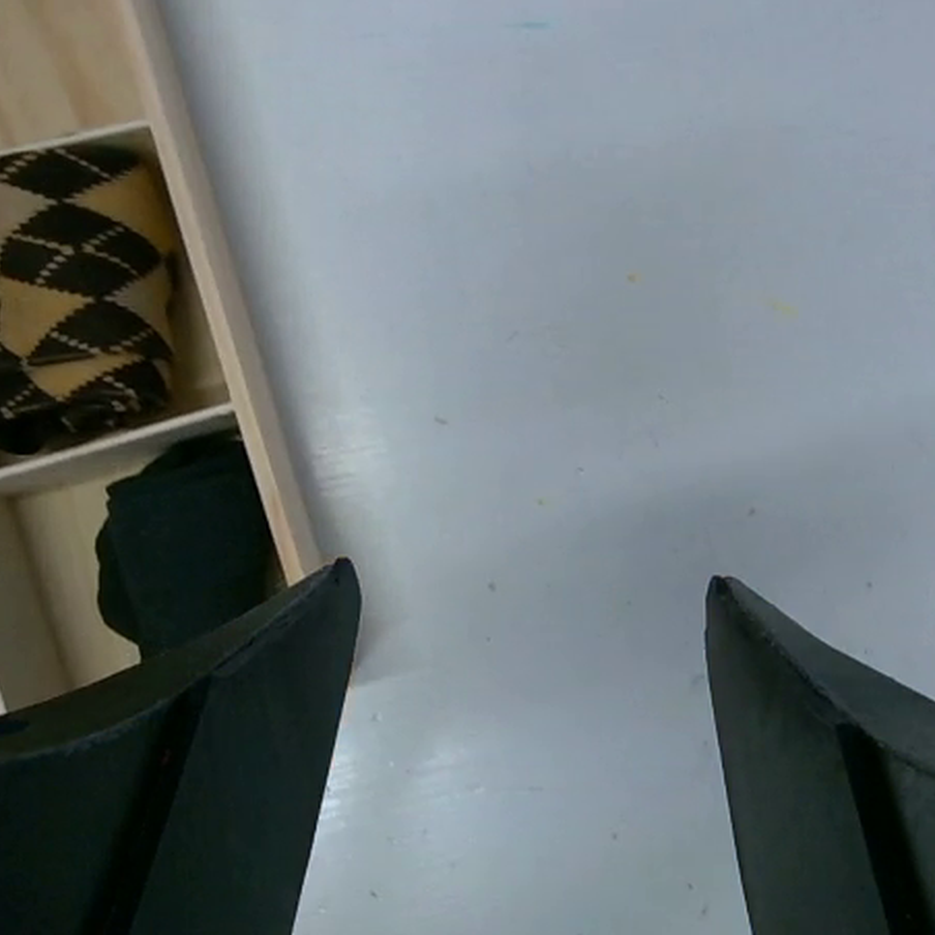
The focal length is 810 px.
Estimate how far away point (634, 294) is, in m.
0.364
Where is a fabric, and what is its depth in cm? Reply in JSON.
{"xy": [77, 363], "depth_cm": 28.7}
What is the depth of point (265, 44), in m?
0.341
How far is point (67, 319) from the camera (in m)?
0.283
